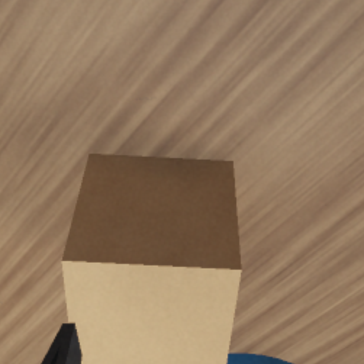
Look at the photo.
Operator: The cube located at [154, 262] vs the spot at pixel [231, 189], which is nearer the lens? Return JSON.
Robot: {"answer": "cube located at [154, 262]"}
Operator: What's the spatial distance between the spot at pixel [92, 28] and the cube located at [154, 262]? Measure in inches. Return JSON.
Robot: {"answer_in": 2.8}
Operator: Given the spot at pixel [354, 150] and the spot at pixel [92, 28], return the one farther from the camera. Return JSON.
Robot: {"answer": "spot at pixel [354, 150]"}
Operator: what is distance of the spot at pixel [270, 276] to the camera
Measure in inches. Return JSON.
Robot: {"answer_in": 9.3}
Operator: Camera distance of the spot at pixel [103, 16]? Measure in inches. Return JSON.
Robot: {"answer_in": 6.6}
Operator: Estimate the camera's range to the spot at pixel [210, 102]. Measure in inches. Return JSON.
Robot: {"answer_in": 7.3}
